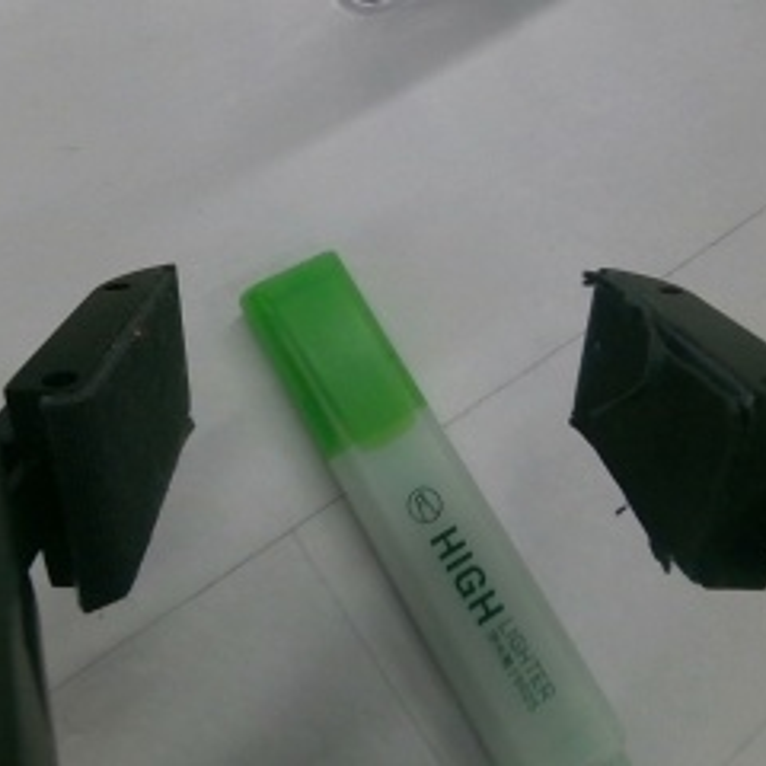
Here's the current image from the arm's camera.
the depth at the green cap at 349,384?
Estimated at 5 inches.
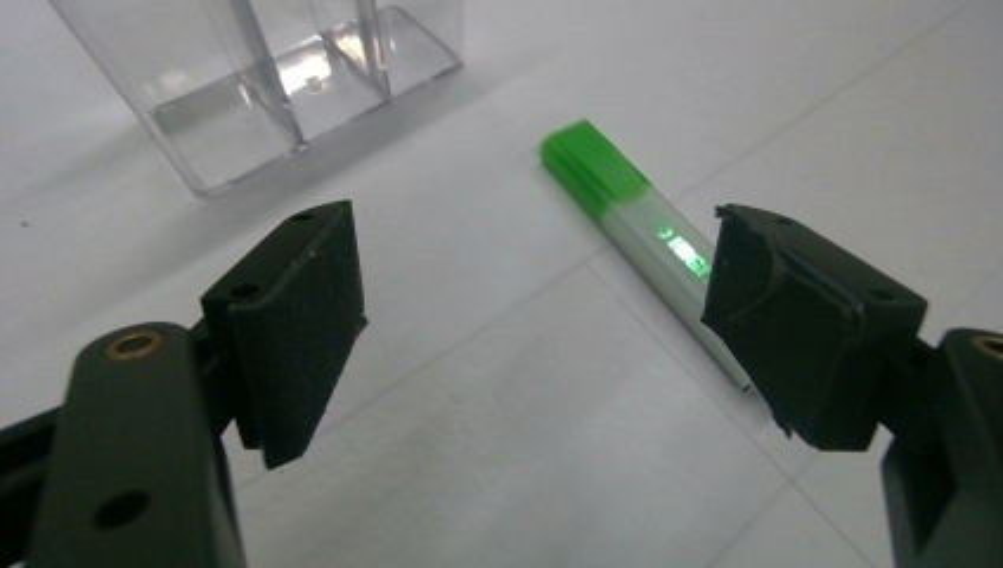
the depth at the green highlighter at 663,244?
Estimated at 7 inches.
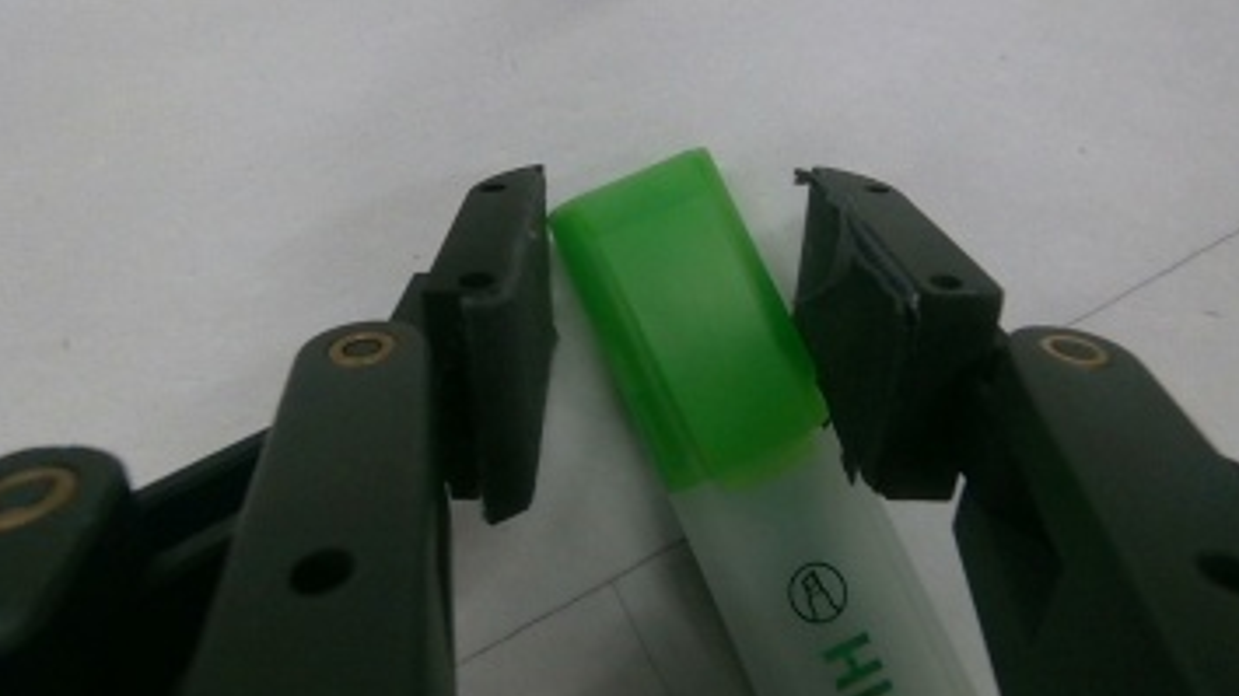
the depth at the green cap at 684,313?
Estimated at 4 inches.
